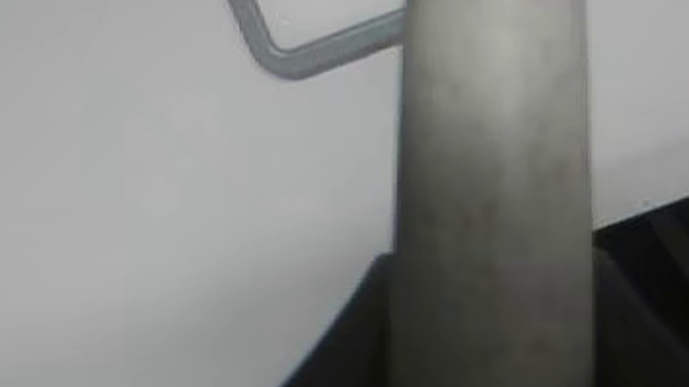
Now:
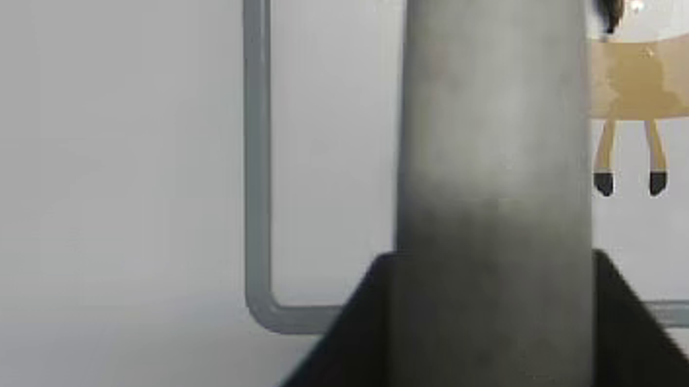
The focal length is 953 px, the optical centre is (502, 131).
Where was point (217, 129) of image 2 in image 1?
out of view
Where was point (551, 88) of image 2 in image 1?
moved
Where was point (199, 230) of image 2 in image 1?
[186, 11]
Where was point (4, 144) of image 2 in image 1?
out of view
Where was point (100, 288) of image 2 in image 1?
[120, 94]
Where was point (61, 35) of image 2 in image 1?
out of view
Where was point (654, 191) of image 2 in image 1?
out of view
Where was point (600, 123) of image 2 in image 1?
out of view
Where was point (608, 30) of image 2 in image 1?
out of view
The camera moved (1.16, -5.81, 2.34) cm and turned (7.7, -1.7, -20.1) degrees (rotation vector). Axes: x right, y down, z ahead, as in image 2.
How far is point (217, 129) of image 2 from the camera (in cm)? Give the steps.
Match in image 1: out of view, so can't triangulate
Depth by eye ≈ 28.7 cm
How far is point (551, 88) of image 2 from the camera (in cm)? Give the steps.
Match in image 1: it moved, so can't triangulate
Depth by eye ≈ 9.1 cm
